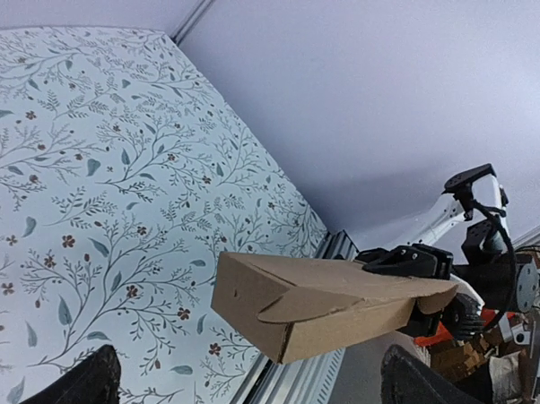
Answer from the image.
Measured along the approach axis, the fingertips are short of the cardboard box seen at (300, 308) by 7 cm.
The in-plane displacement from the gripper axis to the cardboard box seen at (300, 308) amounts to 3 cm to the right and 4 cm down.
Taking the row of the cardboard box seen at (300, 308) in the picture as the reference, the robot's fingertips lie below it.
